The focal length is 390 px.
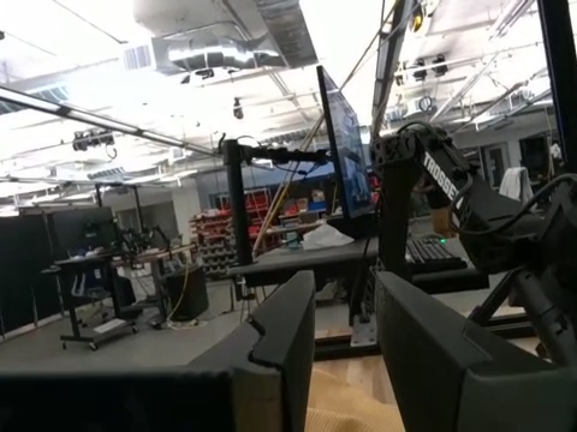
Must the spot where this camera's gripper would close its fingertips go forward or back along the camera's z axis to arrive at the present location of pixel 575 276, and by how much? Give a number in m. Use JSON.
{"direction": "forward", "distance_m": 0.186}

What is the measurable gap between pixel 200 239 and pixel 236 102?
1.837 meters

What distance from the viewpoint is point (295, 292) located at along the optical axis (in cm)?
8.9

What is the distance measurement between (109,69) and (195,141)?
163.9 centimetres

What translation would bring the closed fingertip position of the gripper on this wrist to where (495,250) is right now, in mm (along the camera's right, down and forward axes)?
(183, 13, 254)

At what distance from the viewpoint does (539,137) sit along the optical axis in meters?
4.727

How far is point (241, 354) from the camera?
0.204 feet

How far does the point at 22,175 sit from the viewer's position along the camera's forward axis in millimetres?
5195

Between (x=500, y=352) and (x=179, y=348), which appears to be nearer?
(x=500, y=352)

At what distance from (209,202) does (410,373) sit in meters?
5.484

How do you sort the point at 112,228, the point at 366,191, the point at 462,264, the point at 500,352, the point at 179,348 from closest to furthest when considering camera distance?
1. the point at 500,352
2. the point at 462,264
3. the point at 366,191
4. the point at 179,348
5. the point at 112,228

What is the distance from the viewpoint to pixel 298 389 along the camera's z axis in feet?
0.240

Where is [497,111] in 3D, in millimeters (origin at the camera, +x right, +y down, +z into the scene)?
(2709, -1366, 4899)

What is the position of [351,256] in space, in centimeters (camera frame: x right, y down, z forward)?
(17.8, 11.4, 109.0)

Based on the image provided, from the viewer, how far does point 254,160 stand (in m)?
1.356

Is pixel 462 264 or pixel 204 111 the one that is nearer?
pixel 462 264

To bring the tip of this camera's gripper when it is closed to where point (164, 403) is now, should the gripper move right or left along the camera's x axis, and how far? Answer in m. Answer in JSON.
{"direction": "left", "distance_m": 0.028}

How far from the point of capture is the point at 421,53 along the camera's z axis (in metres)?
4.782

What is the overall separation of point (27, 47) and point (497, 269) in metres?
4.444

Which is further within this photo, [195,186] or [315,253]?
[195,186]

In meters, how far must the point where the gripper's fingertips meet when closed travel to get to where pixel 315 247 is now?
1.233

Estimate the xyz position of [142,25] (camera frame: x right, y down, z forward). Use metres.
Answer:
(-1.311, -1.714, 3.570)

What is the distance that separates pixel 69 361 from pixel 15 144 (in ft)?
9.994

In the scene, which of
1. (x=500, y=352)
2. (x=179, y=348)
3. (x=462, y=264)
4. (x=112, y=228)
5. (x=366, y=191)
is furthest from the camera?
(x=112, y=228)

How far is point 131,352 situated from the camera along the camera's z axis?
3.617 m

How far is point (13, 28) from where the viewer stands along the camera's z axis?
3389mm

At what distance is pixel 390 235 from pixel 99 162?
18.034ft
